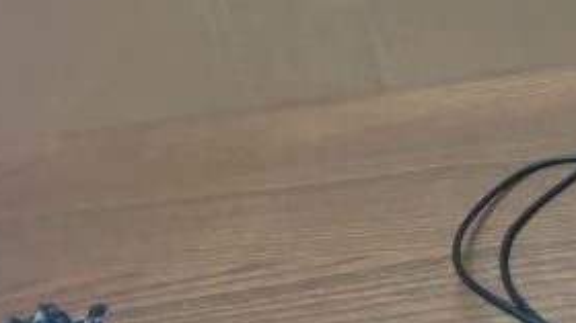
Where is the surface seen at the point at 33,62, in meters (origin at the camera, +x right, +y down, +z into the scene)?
(-0.268, -0.109, 0.782)

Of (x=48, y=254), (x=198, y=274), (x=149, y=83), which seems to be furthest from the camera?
(x=149, y=83)

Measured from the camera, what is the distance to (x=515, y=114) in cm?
53.4

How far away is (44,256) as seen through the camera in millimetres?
576

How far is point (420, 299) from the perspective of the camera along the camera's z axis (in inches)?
15.05

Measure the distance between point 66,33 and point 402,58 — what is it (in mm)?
358

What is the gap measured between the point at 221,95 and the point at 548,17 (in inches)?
13.56

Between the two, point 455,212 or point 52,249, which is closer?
point 455,212

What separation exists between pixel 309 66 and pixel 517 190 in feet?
0.95

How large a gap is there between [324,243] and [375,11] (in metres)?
0.26

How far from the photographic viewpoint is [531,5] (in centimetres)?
56.4

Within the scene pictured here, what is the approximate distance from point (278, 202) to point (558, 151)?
0.710ft

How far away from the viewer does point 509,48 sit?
1.939 ft

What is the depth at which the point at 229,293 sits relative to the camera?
1.473ft

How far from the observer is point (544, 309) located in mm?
343

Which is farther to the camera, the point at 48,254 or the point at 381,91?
the point at 381,91

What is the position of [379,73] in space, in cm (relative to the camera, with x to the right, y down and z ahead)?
(9.0, -8.7, 64.8)

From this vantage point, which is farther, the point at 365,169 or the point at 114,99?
the point at 114,99

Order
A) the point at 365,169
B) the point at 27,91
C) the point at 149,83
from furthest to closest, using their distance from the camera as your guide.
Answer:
the point at 27,91 → the point at 149,83 → the point at 365,169

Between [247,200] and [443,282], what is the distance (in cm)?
20.4

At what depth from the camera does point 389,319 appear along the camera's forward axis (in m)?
0.38

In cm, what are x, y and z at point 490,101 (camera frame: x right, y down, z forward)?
(17.8, -5.2, 56.8)

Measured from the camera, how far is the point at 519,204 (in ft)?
1.40
